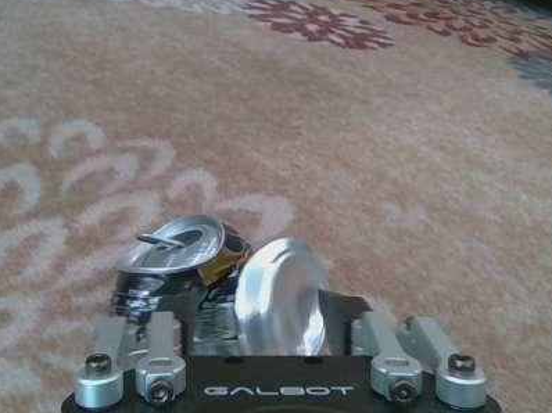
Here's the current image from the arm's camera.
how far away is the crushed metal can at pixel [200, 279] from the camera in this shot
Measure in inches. 8.7 in
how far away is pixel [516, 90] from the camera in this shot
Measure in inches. 26.5 in
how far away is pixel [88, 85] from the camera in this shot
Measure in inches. 17.3 in
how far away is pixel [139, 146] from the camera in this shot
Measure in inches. 14.8 in
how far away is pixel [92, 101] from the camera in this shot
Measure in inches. 16.4 in
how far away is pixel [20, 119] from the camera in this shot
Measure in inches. 14.6 in
